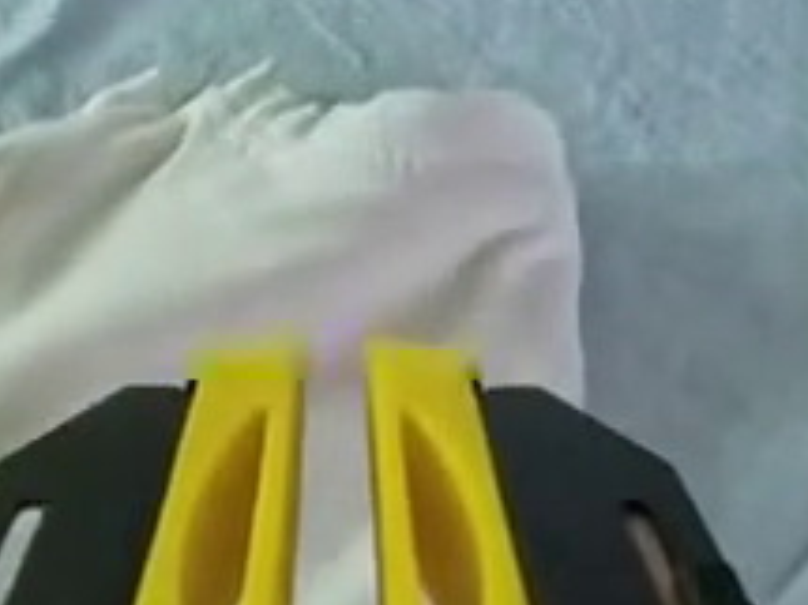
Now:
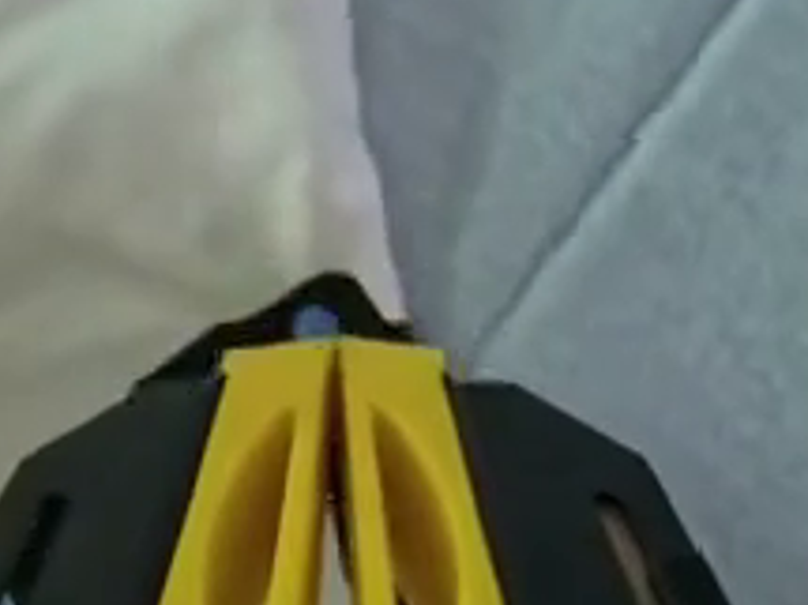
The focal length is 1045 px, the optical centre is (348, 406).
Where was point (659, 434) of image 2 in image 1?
out of view
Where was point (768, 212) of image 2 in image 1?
out of view
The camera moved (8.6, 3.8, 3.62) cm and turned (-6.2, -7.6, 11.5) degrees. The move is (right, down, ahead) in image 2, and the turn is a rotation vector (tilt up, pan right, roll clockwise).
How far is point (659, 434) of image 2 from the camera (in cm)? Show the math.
In image 1: out of view, so can't triangulate
Estimated depth ~ 16.9 cm
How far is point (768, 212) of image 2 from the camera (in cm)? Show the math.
In image 1: out of view, so can't triangulate
Estimated depth ~ 16.8 cm
